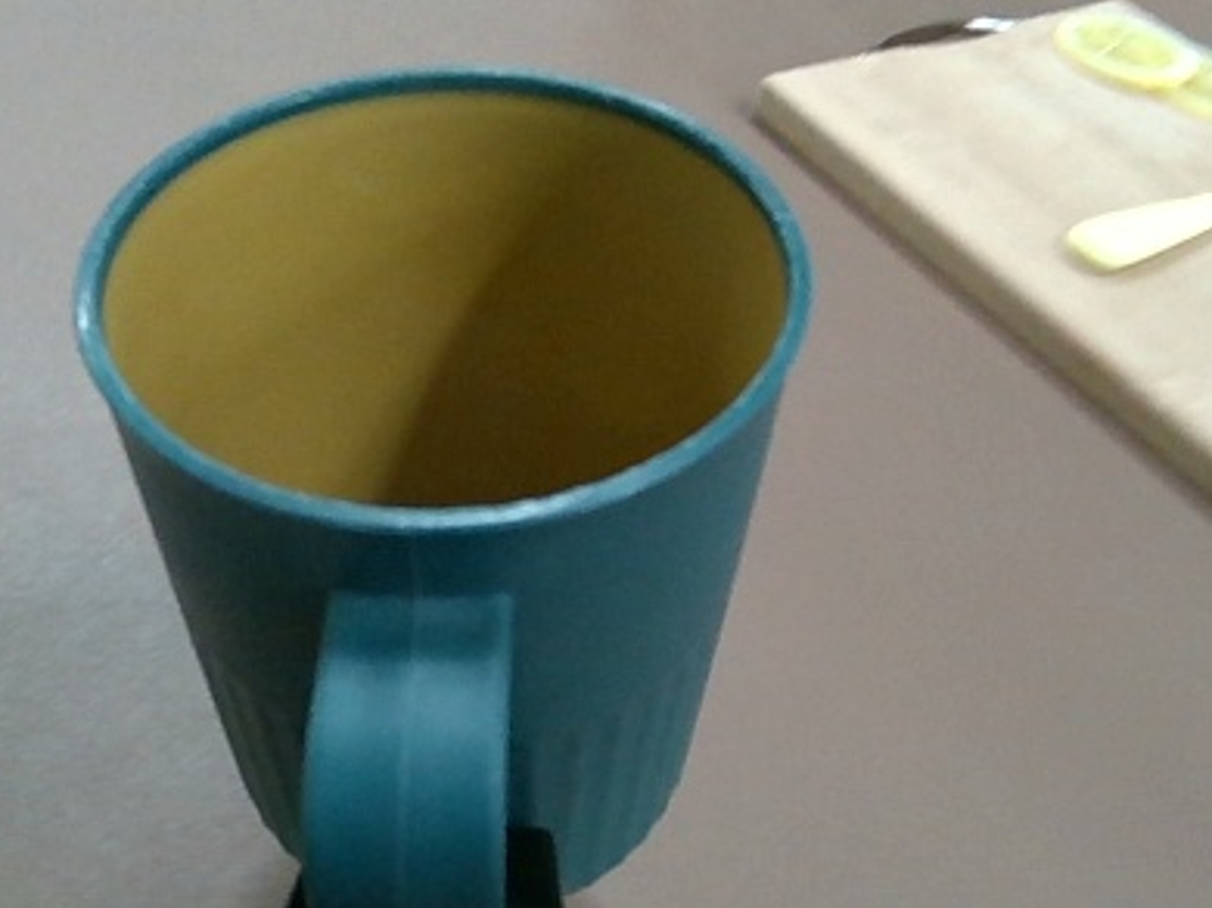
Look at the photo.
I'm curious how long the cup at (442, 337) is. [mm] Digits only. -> 108
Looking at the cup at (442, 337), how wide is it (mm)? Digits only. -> 68
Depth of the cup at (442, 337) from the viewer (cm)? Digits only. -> 18.2
